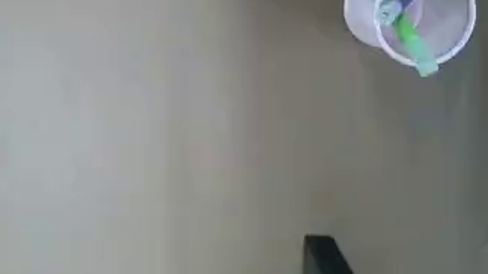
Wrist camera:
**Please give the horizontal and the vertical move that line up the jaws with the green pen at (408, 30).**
right 22.1 cm / up 2.5 cm

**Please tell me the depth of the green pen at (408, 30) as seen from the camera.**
53.2 cm

